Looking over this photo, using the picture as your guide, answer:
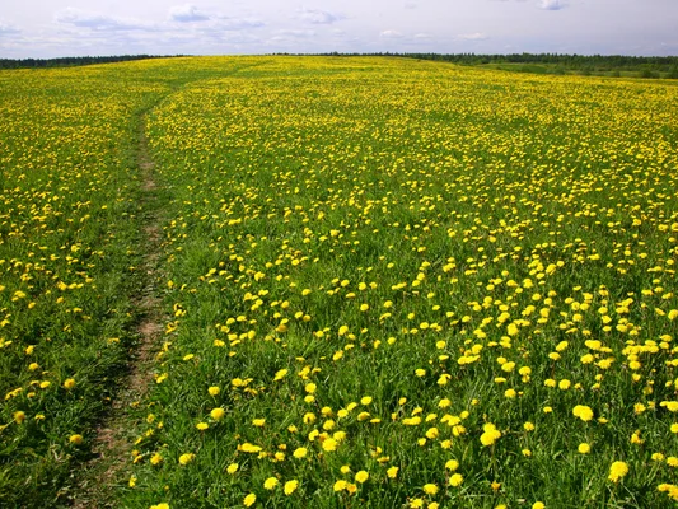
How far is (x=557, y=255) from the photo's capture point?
5.35 metres

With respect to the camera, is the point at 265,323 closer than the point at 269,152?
Yes

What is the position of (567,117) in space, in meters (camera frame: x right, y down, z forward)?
(8.93, -5.33, 17.44)

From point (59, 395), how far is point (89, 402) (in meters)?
0.26

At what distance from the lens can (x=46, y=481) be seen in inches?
122

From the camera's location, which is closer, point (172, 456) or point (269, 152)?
point (172, 456)

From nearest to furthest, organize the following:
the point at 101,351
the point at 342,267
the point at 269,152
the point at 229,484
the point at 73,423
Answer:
the point at 229,484, the point at 73,423, the point at 101,351, the point at 342,267, the point at 269,152

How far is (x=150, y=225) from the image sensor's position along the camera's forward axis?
824 centimetres

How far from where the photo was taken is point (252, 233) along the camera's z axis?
717 cm

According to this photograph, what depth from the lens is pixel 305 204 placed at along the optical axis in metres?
8.13

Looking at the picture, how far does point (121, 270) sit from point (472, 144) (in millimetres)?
9995

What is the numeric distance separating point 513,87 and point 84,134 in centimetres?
2675

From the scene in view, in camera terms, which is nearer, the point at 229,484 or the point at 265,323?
the point at 229,484

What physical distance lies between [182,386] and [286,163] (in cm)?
828

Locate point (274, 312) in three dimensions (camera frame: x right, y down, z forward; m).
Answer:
(-0.69, 0.61, 4.80)

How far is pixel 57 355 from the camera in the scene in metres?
4.31

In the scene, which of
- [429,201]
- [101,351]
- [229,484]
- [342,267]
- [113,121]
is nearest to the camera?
[229,484]

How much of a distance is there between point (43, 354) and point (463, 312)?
4.03 meters

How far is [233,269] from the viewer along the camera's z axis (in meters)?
5.98

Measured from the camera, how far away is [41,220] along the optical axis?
7867 mm

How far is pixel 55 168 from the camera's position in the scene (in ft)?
38.1

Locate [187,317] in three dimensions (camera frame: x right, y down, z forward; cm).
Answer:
(-166, 69, 496)

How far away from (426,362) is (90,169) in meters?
11.1
